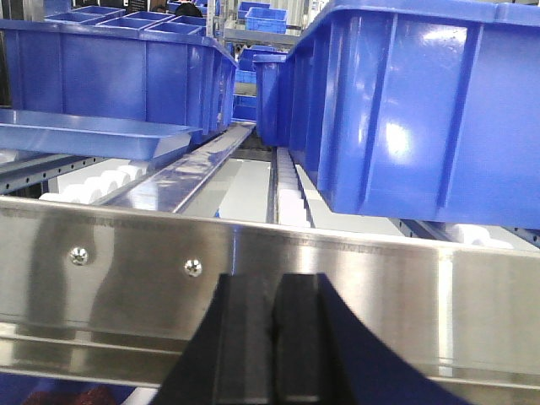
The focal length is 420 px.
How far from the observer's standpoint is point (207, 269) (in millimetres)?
218

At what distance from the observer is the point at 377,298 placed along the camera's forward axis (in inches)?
8.61

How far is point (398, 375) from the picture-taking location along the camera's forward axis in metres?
0.070

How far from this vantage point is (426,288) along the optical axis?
0.219 m

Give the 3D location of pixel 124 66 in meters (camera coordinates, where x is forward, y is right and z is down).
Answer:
(0.661, -0.229, -0.194)

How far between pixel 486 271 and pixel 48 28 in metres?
0.682

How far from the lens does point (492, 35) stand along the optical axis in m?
0.308

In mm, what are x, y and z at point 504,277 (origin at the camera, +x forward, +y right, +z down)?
(220, 123, 46)

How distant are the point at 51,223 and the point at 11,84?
0.581 meters

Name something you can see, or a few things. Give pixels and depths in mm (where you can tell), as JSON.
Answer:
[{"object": "rail", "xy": [380, 270], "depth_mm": 217}, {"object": "tray", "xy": [93, 136]}]

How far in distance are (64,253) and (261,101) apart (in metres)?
0.627

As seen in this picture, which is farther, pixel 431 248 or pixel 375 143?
pixel 375 143

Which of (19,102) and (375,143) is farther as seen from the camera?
(19,102)

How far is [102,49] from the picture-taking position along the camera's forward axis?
2.148 ft

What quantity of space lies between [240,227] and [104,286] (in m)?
0.076

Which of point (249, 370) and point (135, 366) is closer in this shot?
point (249, 370)

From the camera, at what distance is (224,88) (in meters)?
0.879

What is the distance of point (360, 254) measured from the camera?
0.711ft
